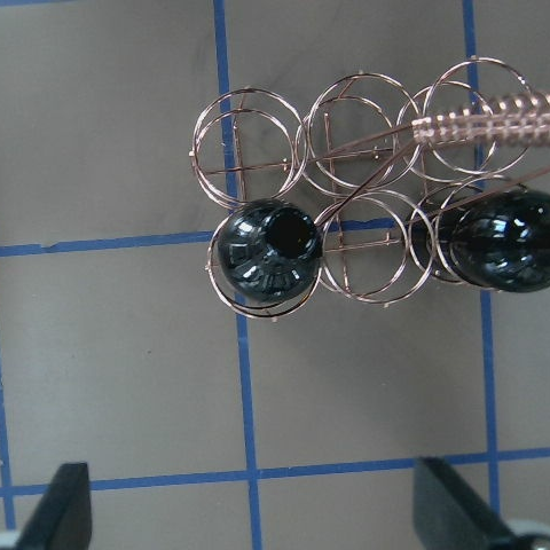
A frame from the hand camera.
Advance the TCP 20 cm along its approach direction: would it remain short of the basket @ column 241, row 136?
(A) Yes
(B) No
(A) Yes

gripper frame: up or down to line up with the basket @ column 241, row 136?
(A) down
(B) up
(B) up

